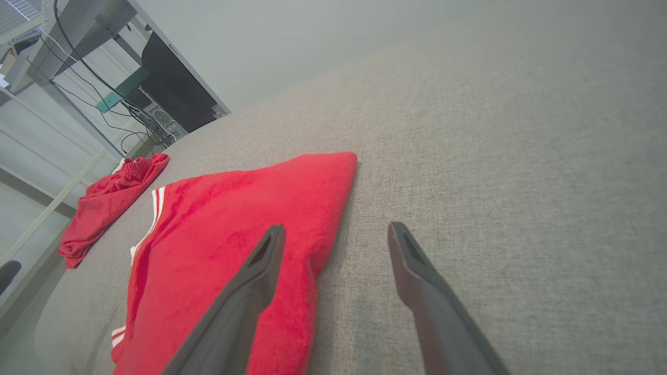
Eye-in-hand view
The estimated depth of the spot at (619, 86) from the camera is 14.4 cm.
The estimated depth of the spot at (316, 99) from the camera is 31.9 cm.
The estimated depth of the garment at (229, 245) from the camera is 17.0 cm.
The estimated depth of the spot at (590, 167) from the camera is 12.5 cm.
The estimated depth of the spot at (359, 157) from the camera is 20.8 cm.
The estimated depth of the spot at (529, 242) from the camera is 11.9 cm.
